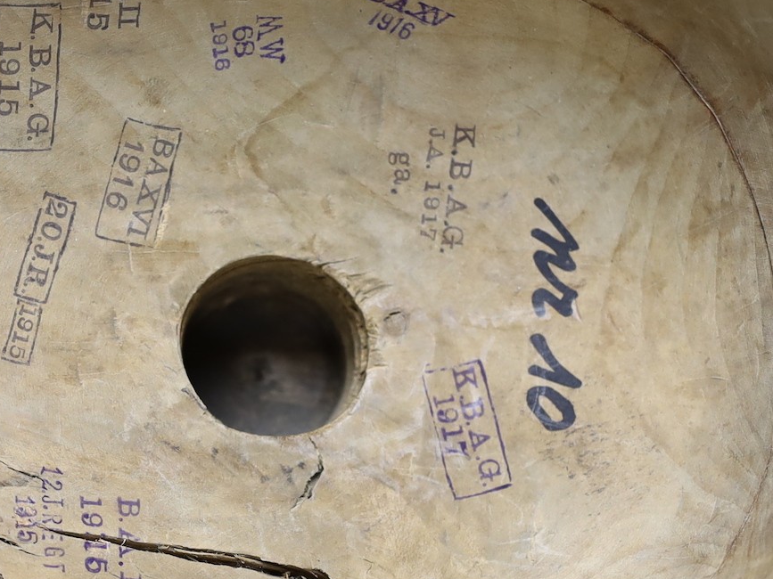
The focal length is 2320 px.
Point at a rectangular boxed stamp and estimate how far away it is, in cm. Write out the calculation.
Position in the image: (23, 77)
Opposite edges: (18, 151), (29, 5)
Apparent size = √((29 - 18)² + (151 - 5)²) = 146 px
Real size ≈ 2.3 cm
Depth = focal length · real size / apparent size = 2320 · 2.3 / 146 = 36.5 cm
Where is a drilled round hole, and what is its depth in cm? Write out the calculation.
Position in the image: (274, 346)
Opposite edges: (191, 304), (357, 388)
Apparent size = √((357 - 191)² + (388 - 304)²) = 186 px
Real size ≈ 3.1 cm
Depth = focal length · real size / apparent size = 2320 · 3.1 / 186 = 38.7 cm
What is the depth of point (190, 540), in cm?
36.3
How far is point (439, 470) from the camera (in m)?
0.366
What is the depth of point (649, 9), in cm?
35.2
